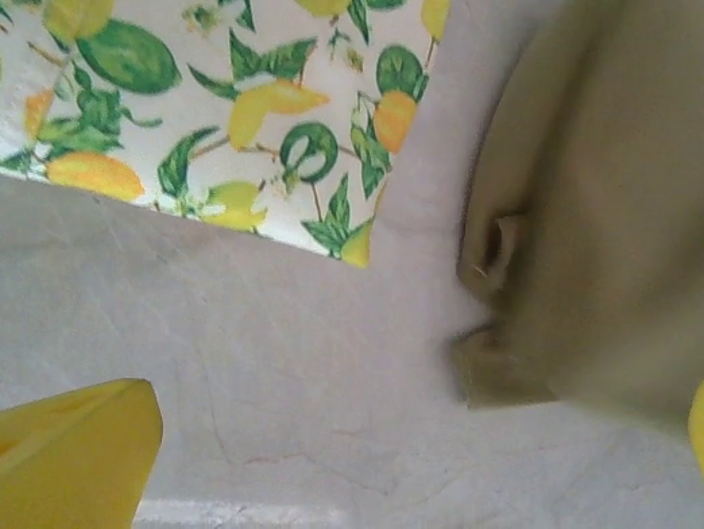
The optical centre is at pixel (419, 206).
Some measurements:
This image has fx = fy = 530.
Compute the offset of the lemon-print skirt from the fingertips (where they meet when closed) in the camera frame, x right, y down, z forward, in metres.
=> (-0.059, -0.081, 0.057)
